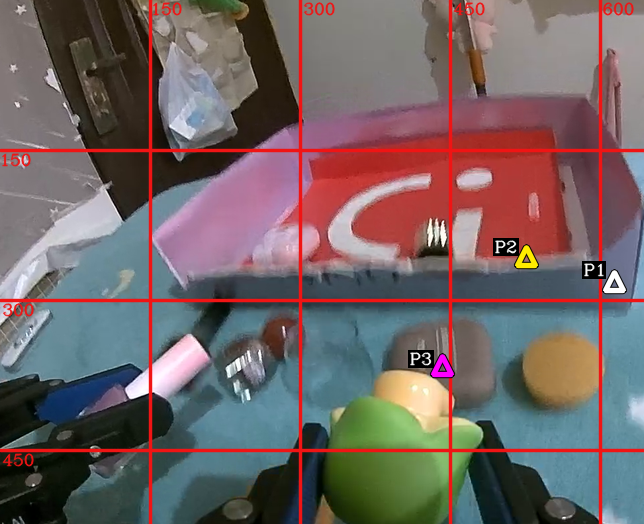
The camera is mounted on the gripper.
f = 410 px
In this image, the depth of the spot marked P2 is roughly 9.2 inches.
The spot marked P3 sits 6.7 inches from the camera.
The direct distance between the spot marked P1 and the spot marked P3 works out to 3.9 inches.
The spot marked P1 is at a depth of 6.4 inches.
